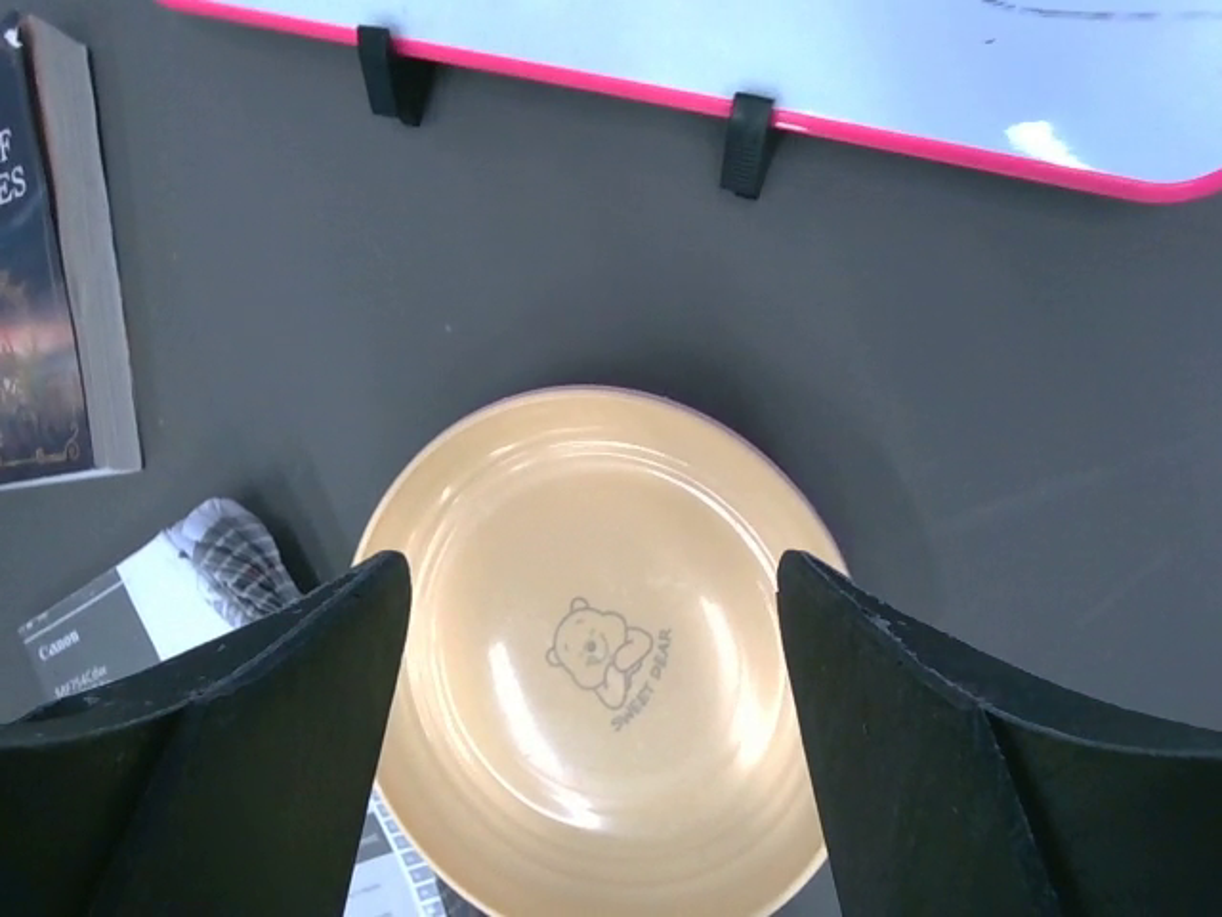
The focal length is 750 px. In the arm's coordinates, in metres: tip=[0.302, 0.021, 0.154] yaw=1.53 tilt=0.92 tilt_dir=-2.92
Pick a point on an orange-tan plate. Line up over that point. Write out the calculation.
Orange-tan plate: at (611, 648)
Where the gripper would land: (709, 523)
Offset right in the picture: about -0.038 m
Offset up in the picture: about -0.049 m
Picture right, in the arm's axes = (cos(yaw), sin(yaw)) = (cos(1.53), sin(1.53)) = (0.041, 0.999)
Picture up, in the arm's axes = (-sin(yaw), cos(yaw)) = (-0.999, 0.041)
Move = offset right * picture right + offset up * picture up = -0.038 * (0.041, 0.999) + (-0.049) * (-0.999, 0.041) = (0.047, -0.040) m
Goal = tip + move = (0.302, 0.021) + (0.047, -0.040) = (0.349, -0.019) m
Length of the move = sqrt(0.047^2 + (-0.040)^2) = 0.062 m
Already lined up (within 0.02 m)? 0.062 >= 0.02, so no
